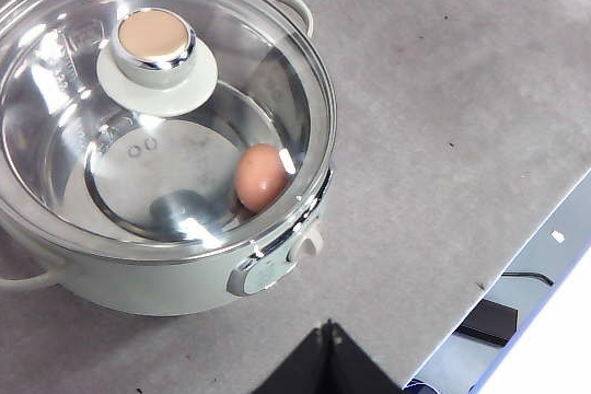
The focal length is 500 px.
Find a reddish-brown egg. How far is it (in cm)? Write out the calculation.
Location: (259, 176)
Edge pixels: (239, 196), (279, 156)
Size in pixels = √((279 - 239)² + (196 - 156)²) = 57 px
True size ≈ 4.6 cm
Depth = focal length × true size / size in pixels = 500 × 4.6 / 57 = 40.4 cm
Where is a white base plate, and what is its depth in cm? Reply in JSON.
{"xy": [582, 349], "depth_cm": 48.3}
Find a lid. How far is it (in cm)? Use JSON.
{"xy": [101, 163], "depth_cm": 41.8}
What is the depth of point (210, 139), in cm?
45.2
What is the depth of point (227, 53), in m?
0.411
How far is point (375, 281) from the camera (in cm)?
47.0
